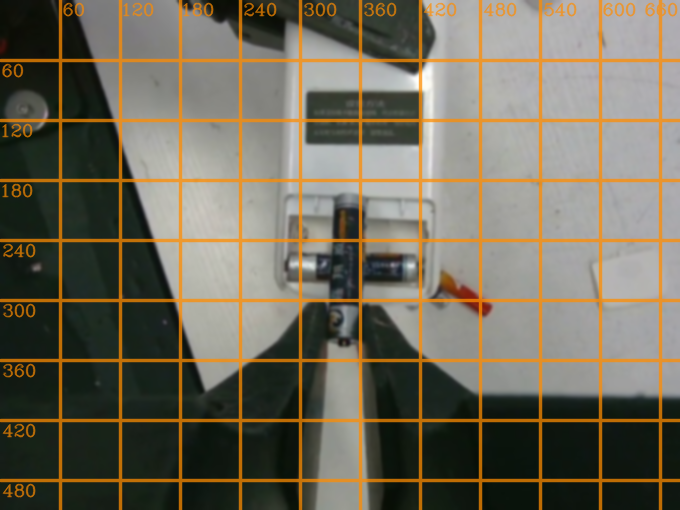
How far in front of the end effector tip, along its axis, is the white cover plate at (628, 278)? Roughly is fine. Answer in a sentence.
The approach-axis offset between the TCP and the white cover plate at (628, 278) is 13 cm.

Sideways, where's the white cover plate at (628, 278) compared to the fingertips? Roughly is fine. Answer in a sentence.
The sideways correction needed to align the end effector with the white cover plate at (628, 278) is 20 cm to the right.

